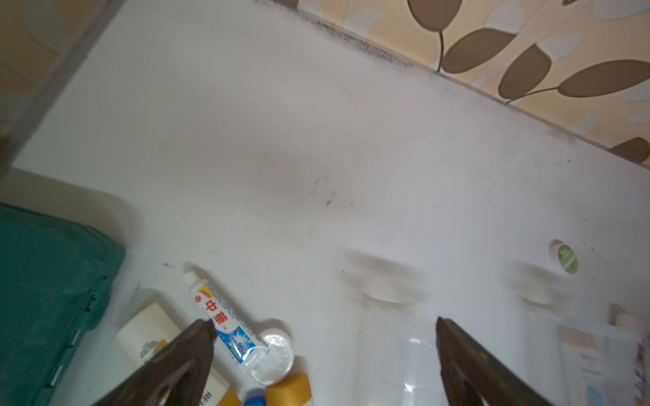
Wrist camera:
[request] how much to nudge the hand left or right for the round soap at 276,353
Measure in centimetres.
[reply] I'd say 4.7 cm to the left.
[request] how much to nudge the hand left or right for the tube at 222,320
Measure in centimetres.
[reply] I'd say 9.6 cm to the left.
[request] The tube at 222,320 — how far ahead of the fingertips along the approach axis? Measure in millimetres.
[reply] 82 mm in the pointing direction.
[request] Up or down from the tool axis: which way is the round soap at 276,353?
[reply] Go down.
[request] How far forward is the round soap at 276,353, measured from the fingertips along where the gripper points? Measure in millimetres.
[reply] Approximately 76 mm.
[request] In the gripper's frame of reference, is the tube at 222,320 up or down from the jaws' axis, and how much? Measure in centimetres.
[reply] Shift 10.3 cm down.
